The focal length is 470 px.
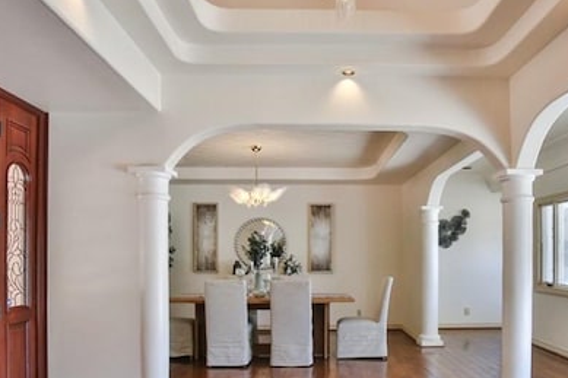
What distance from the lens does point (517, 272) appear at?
11.4 feet

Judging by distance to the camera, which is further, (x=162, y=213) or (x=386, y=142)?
(x=386, y=142)

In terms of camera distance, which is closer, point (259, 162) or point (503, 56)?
point (503, 56)

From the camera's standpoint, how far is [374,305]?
776 centimetres

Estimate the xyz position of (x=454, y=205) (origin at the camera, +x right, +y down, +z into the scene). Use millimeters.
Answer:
(2846, 264, 7577)

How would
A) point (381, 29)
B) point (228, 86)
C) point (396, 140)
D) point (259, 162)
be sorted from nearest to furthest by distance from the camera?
point (381, 29) → point (228, 86) → point (396, 140) → point (259, 162)

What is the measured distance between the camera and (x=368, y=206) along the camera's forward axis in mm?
7880

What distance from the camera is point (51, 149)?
4.03m

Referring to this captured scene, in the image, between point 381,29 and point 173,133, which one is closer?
point 381,29

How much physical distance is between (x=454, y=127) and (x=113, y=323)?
309 cm

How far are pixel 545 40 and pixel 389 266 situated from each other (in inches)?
210

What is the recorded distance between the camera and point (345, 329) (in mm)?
5543

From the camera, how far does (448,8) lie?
11.2 feet

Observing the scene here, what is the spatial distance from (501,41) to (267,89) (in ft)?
5.65

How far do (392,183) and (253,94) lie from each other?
4.51 m

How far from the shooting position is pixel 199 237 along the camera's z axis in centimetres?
805

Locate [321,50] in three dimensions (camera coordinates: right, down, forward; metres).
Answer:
(0.28, -0.96, 3.43)

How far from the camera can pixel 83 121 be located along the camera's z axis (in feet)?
13.2

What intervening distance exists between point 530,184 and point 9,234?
392 cm

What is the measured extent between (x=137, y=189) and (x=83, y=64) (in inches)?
44.7

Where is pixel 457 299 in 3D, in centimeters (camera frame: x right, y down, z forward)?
(288, 184, 741)

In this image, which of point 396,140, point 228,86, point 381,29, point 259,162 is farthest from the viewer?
point 259,162

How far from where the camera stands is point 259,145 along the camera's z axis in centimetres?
599
